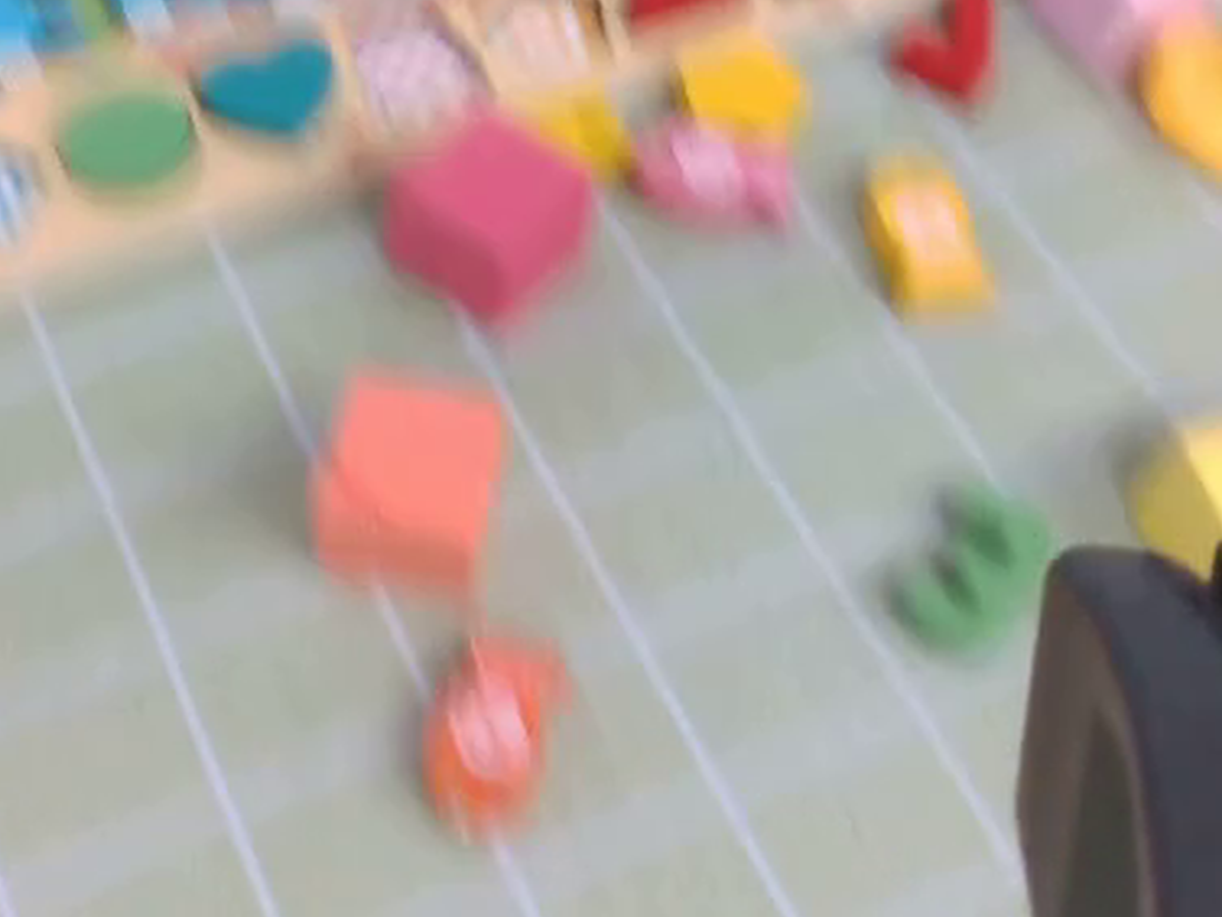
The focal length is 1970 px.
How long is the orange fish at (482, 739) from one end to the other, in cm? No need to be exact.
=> 4cm
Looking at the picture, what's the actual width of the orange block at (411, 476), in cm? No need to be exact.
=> 4cm
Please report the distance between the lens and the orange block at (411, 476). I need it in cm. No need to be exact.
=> 41cm
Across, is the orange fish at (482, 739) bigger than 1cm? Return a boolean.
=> True
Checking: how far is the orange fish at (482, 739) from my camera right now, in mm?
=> 406mm
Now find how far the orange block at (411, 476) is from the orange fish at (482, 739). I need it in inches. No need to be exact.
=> 2in
